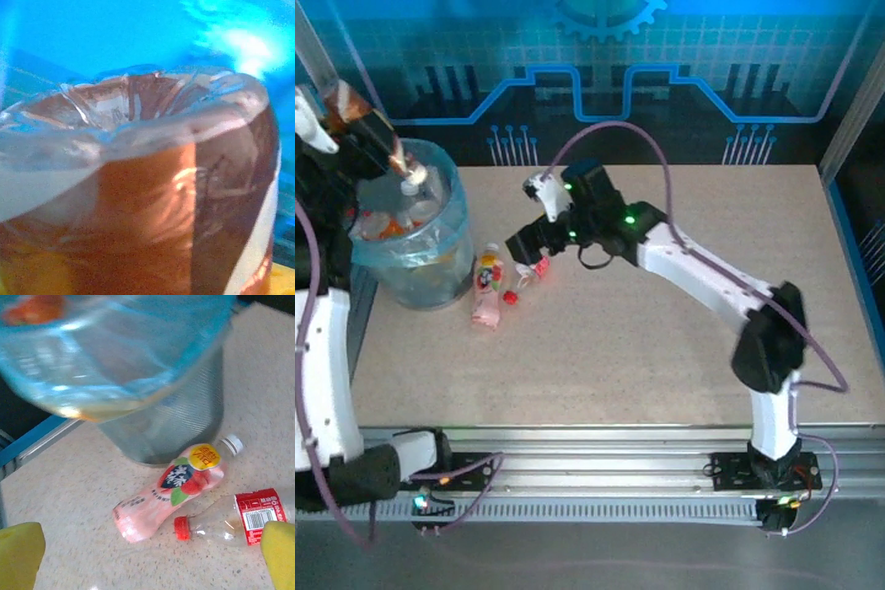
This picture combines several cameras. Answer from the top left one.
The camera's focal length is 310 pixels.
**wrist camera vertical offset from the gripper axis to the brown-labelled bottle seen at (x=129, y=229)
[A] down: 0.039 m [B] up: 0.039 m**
B

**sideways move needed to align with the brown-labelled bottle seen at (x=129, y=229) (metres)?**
left: 0.003 m

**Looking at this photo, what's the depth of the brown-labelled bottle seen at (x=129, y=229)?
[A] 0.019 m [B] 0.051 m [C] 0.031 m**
B

